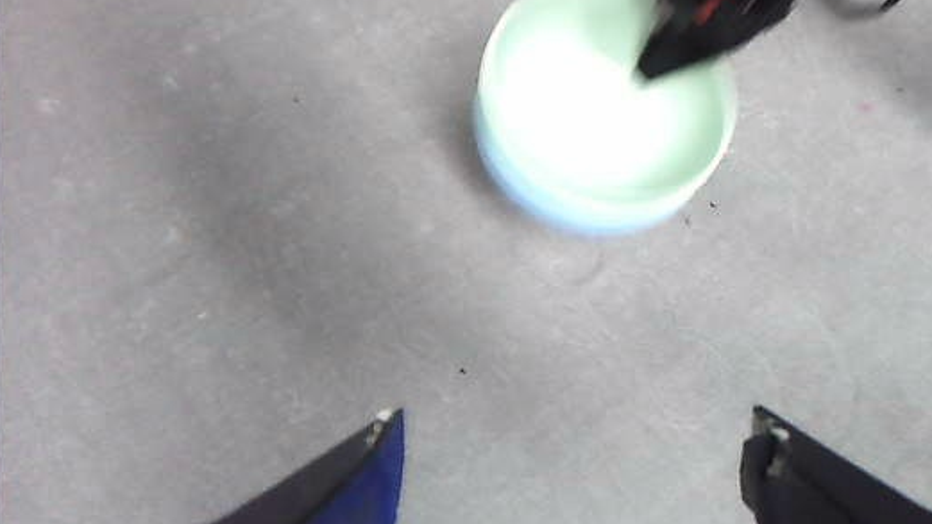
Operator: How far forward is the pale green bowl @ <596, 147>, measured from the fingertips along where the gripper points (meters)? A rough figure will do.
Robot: 0.38 meters.
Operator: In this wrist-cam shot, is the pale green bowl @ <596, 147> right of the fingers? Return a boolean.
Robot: True
